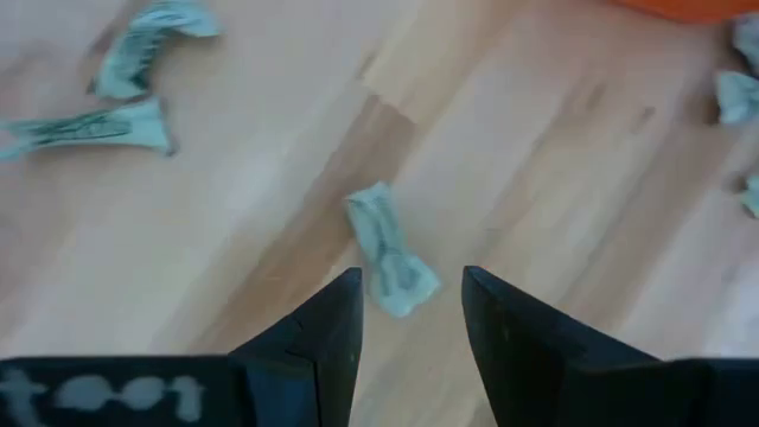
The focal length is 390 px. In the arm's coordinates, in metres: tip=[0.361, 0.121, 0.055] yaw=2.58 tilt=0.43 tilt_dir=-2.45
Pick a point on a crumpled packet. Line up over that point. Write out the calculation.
Crumpled packet: at (390, 250)
Spot straight below the gripper: (387, 269)
Error right in the image ≈ 0.001 m
Error up in the image ≈ 0.008 m
Image right, in the arm's axes = (cos(yaw), sin(yaw)) = (cos(2.58), sin(2.58)) = (-0.846, 0.533)
Image up, in the arm's axes = (-sin(yaw), cos(yaw)) = (-0.533, -0.846)
Move = error right × image right + error up × image up = 0.001 × (-0.846, 0.533) + 0.008 × (-0.533, -0.846) = (-0.005, -0.006) m
Target = tip + move = (0.361, 0.121) + (-0.005, -0.006) = (0.356, 0.115) m
Distance to move = √((-0.005)² + (-0.006)²) = 0.008 m
Lined up to begin with (within 0.02 m)? 0.008 < 0.02, so yes
